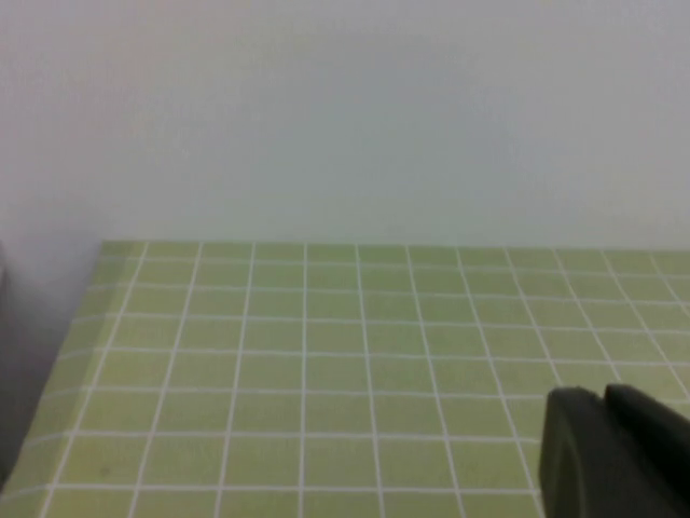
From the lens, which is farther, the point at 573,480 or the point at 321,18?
the point at 321,18

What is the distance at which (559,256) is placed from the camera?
0.783 meters

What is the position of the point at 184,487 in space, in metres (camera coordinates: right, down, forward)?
(-0.114, 0.161, 0.479)

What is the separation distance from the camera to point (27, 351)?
86.0 centimetres

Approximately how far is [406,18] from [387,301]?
0.928 feet

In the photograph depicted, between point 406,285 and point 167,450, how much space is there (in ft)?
1.047

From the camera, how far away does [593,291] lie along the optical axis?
28.71 inches

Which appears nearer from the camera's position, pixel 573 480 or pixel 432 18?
pixel 573 480

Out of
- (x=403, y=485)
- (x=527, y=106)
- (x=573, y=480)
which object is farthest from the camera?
(x=527, y=106)

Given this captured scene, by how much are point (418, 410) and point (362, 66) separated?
0.343 m

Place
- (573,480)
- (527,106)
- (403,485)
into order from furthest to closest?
1. (527,106)
2. (403,485)
3. (573,480)

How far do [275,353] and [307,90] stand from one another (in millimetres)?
271

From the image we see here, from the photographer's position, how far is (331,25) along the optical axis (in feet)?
2.074

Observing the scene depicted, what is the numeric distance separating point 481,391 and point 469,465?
0.088 meters

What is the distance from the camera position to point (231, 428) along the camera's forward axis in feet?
1.738

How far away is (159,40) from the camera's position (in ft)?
2.085

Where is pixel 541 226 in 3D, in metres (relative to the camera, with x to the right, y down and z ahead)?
(0.240, -0.049, 0.781)

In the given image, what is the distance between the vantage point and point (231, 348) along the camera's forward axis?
614 millimetres

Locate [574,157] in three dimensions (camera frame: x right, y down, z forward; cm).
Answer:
(25.9, -12.3, 72.8)

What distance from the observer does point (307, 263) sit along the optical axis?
2.435ft

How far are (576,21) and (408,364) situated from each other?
14.62 inches

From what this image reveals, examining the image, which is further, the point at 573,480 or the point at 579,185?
the point at 579,185

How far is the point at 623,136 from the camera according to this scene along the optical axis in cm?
71.6
